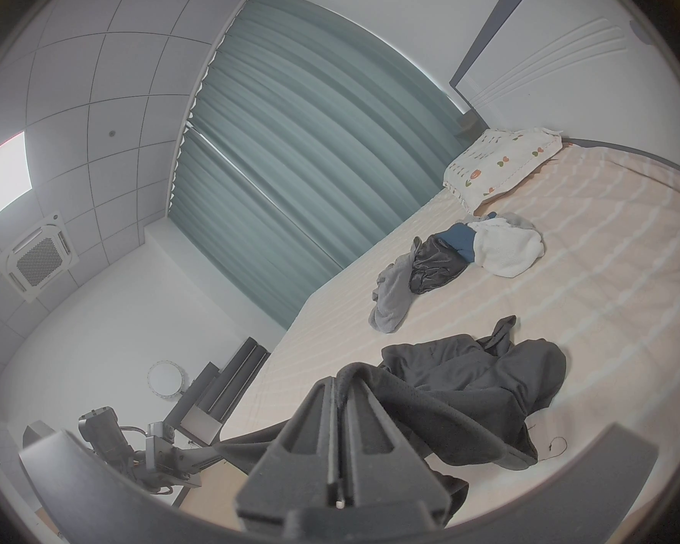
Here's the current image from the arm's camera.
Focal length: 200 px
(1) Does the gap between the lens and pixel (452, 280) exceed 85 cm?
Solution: no
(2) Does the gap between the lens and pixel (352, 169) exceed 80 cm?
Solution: yes
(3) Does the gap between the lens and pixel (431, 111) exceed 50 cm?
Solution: yes
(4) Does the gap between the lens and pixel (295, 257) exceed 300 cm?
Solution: no
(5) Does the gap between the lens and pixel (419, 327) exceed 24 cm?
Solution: yes
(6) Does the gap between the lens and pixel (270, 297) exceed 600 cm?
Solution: no
